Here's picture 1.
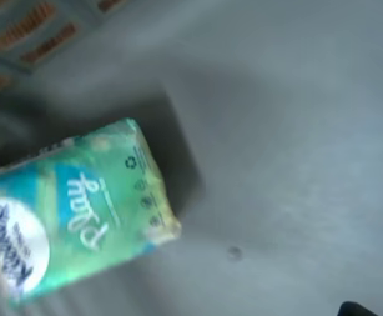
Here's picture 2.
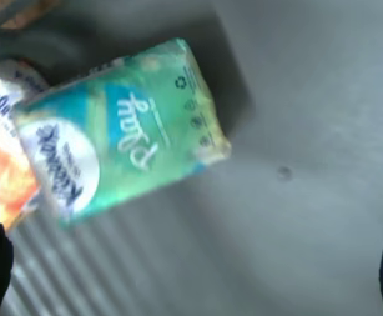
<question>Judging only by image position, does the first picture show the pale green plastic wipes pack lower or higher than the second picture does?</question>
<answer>lower</answer>
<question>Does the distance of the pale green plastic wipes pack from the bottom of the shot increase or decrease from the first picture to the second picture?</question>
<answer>increase</answer>
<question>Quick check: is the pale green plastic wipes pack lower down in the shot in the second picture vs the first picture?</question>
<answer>no</answer>
